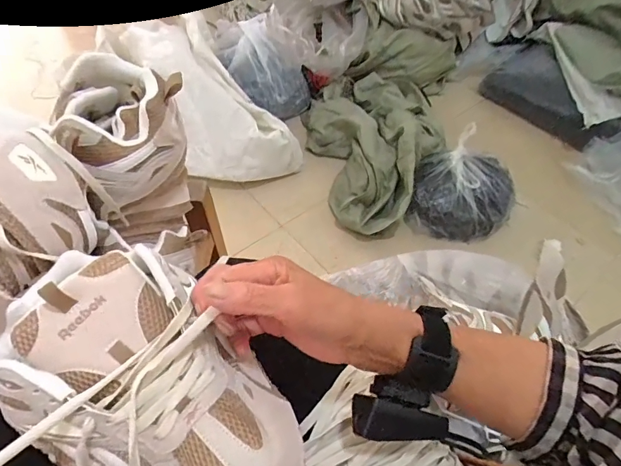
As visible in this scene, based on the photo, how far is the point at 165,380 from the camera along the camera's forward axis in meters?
0.274

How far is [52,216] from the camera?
328 millimetres

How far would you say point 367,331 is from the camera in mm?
280

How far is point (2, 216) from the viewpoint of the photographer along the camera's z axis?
303 millimetres

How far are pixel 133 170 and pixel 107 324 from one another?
173 mm

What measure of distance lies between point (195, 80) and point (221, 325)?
39.59 inches

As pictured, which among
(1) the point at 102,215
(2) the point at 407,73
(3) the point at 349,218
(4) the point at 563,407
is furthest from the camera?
(2) the point at 407,73

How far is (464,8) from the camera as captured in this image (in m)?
1.322

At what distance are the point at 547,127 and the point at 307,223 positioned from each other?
929mm

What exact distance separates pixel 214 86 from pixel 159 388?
1.005 metres

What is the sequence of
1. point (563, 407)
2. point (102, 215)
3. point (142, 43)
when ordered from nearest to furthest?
point (563, 407)
point (102, 215)
point (142, 43)

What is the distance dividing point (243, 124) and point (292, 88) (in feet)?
0.880

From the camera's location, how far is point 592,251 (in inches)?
40.22

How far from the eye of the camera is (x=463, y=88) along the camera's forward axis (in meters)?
1.420

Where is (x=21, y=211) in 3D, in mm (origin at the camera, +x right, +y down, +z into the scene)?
(-221, -16, 311)

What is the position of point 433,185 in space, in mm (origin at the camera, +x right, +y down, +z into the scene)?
(308, -118, 1013)

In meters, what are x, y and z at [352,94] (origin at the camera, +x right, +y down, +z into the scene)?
(0.141, -0.458, 1.348)

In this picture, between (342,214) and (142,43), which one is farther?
(142,43)

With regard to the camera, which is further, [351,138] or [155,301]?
[351,138]

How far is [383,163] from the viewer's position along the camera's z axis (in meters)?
1.074

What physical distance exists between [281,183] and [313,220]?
150 millimetres

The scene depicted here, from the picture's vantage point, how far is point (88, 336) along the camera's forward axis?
26.5 centimetres

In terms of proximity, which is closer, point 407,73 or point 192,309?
point 192,309
